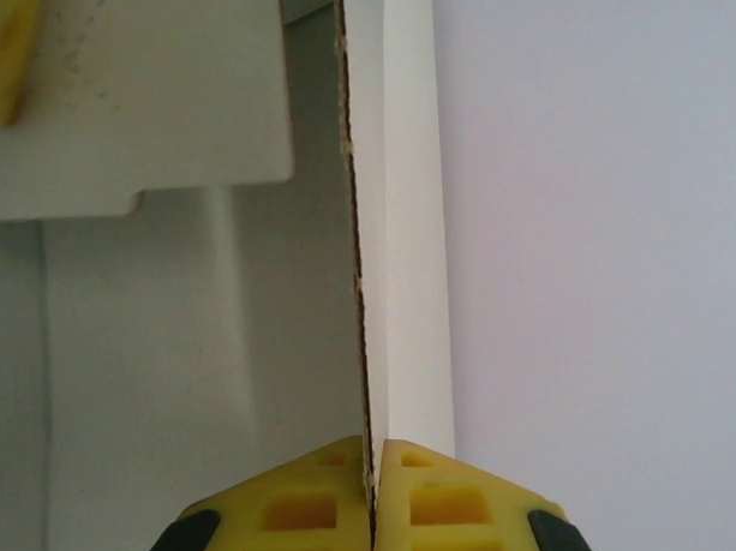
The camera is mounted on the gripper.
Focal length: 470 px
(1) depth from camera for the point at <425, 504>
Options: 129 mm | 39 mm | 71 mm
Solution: 71 mm
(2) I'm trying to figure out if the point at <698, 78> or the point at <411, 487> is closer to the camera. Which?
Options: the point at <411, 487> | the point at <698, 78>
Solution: the point at <411, 487>
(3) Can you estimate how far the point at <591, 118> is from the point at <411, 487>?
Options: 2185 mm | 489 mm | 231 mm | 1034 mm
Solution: 489 mm
